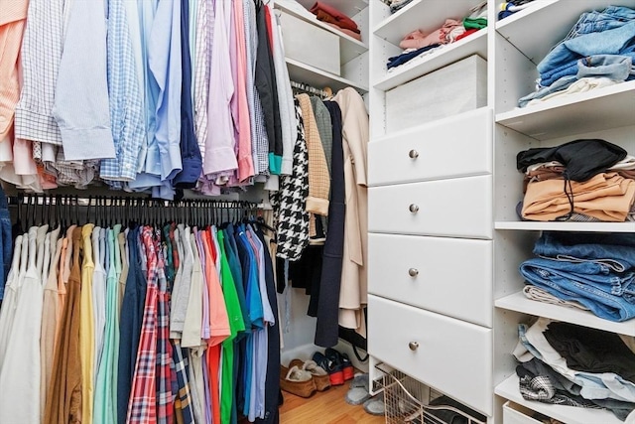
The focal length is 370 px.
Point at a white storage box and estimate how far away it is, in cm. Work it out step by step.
Position in the image: (438, 94)
Endpoints: (386, 116), (486, 73)
Size in pixels = sqrt((486 - 386)^2 + (116 - 73)^2) = 109 px
Real size: about 42.1 cm
Depth = focal length * real size / size in pixels = 370 * 42.1 / 109 = 142.9 cm
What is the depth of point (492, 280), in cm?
118.6
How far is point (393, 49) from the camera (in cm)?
170.9
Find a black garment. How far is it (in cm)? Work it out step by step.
Position in the image: (333, 240)
Endpoints: (327, 346), (337, 105)
Size in pixels = sqrt((337 - 327)^2 + (346 - 105)^2) = 241 px
Real size: about 103.2 cm
Depth = focal length * real size / size in pixels = 370 * 103.2 / 241 = 158.4 cm
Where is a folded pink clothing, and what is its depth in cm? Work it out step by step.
Position in the image: (429, 38)
Endpoints: (399, 46), (462, 24)
Size in pixels = sqrt((462 - 399)^2 + (46 - 24)^2) = 67 px
Real size: about 28.0 cm
Depth = focal length * real size / size in pixels = 370 * 28.0 / 67 = 154.6 cm
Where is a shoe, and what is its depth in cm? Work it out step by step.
Position in the image: (315, 372)
Endpoints: (293, 359), (329, 385)
Size in pixels = sqrt((329 - 293)^2 + (385 - 359)^2) = 44 px
Real size: about 22.4 cm
Depth = focal length * real size / size in pixels = 370 * 22.4 / 44 = 188.4 cm
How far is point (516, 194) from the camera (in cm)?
129.4
